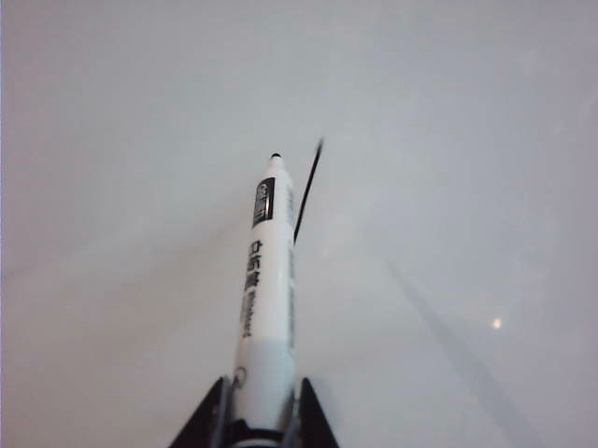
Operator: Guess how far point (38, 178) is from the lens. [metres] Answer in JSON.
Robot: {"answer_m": 0.316}
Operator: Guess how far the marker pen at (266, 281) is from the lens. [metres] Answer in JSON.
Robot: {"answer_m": 0.114}
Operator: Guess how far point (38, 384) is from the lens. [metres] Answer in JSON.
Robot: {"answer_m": 0.402}
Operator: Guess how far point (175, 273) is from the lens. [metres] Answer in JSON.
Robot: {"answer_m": 0.292}
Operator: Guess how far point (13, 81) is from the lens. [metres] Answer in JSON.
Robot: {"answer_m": 0.295}
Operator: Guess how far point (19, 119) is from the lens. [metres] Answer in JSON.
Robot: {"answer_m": 0.305}
